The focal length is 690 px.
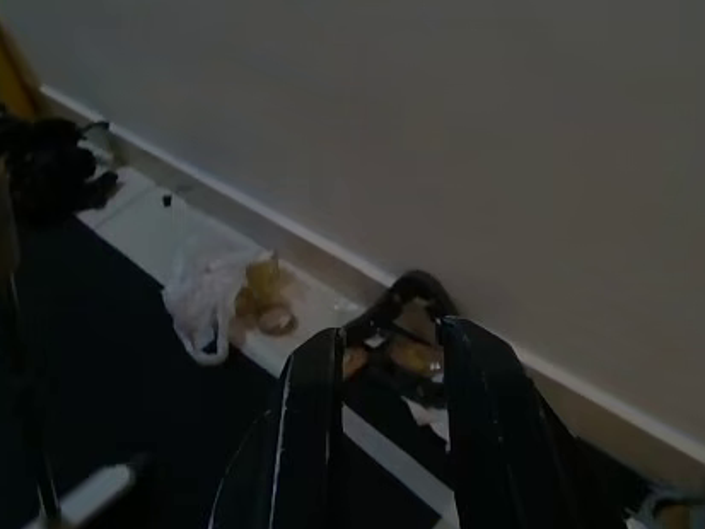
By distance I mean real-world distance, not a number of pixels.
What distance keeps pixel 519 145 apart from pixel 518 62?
0.245 feet

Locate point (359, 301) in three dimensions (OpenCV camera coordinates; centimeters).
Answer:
(0.7, 4.7, 91.2)

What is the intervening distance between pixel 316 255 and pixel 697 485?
498mm

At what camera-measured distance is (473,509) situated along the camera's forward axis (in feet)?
0.267

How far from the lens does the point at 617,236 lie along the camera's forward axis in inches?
21.62

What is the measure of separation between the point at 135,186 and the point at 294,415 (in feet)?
3.772

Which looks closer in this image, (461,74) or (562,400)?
(461,74)

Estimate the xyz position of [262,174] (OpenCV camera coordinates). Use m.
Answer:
(-0.121, -0.119, 0.912)

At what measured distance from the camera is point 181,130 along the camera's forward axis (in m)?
1.001

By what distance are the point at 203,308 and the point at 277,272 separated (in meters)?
0.110

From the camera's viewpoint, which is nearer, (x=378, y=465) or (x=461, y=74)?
(x=461, y=74)

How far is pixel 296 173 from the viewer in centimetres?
85.2

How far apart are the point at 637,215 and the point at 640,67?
0.402 ft

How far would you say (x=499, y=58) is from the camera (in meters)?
0.514

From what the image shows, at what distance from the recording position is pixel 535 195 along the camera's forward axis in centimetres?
58.1

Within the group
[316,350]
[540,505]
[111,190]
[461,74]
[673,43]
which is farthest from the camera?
[111,190]

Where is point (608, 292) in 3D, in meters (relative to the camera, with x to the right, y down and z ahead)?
(0.216, 0.023, 0.596)

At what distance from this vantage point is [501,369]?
0.089 m

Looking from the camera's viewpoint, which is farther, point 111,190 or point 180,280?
point 111,190

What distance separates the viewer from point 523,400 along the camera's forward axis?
0.085 meters

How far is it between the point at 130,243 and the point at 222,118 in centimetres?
29.6

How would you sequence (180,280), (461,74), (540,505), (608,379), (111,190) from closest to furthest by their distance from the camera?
(540,505), (461,74), (608,379), (180,280), (111,190)

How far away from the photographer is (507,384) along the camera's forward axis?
0.087 metres
